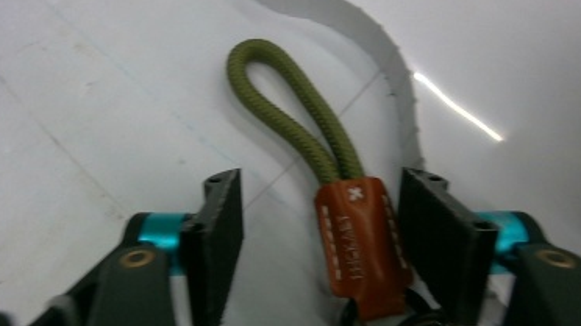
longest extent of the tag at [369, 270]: 3.8 centimetres
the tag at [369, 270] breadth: 2.0 centimetres
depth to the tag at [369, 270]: 9.2 centimetres
